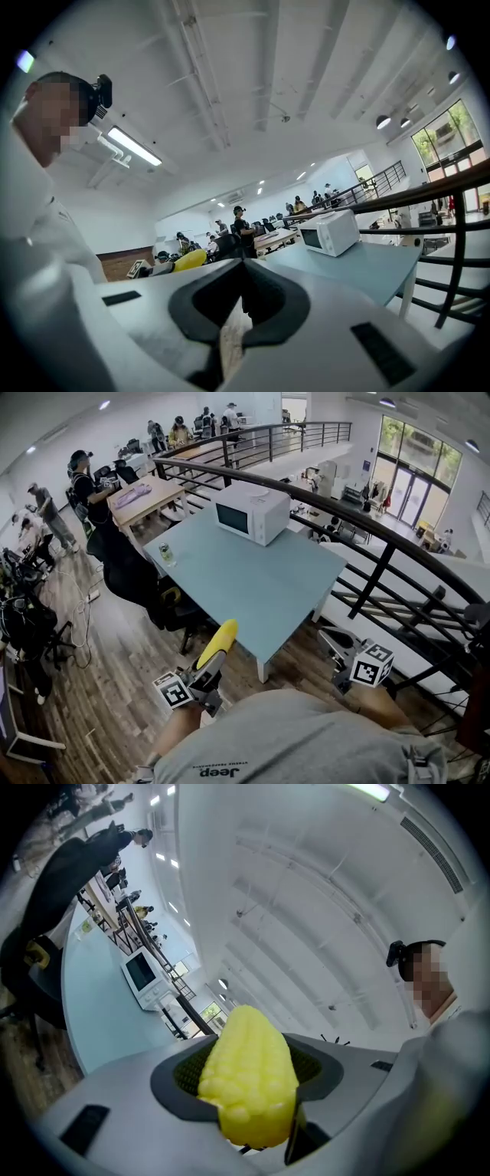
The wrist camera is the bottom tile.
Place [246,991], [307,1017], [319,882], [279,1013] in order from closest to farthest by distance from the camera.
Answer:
[319,882]
[307,1017]
[279,1013]
[246,991]

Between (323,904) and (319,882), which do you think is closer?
(319,882)

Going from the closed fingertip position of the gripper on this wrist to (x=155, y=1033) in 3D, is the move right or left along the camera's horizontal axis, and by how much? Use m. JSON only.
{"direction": "left", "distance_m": 0.590}

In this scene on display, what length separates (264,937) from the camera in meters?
3.487

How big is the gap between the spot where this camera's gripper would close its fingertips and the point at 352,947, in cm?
272.4

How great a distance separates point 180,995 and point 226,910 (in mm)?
3469

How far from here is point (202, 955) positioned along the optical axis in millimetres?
4760

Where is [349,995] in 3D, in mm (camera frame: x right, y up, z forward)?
(2665, -439, 2428)

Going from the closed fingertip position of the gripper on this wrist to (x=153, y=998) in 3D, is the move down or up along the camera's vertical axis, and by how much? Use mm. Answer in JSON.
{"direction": "down", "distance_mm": 75}

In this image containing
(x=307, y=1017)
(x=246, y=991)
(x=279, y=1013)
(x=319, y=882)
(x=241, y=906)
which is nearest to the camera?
(x=319, y=882)

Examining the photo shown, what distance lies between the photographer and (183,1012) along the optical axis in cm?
723.0

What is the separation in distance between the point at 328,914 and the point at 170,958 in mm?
6534

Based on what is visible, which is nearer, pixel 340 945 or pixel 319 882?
pixel 319 882

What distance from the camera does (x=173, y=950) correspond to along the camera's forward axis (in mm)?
5463

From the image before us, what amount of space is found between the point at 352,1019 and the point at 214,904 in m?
5.350

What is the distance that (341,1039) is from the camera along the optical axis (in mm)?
3527

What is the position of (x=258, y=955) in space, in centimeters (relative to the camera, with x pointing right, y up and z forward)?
(44.4, 84.7, 419.4)

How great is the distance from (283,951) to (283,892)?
165.3cm

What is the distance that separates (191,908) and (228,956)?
3208mm

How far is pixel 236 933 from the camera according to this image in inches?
166.38

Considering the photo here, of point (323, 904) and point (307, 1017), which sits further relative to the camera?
point (307, 1017)

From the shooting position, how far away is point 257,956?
4248 millimetres

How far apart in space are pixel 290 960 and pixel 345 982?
1600 millimetres

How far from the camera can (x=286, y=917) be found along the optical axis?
8.146ft

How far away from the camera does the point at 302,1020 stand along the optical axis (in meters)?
4.562

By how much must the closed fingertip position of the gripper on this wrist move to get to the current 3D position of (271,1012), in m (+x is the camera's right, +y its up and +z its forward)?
(1.351, -1.816, 5.952)

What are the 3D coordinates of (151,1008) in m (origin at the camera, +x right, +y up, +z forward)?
(-0.689, -0.213, 0.698)
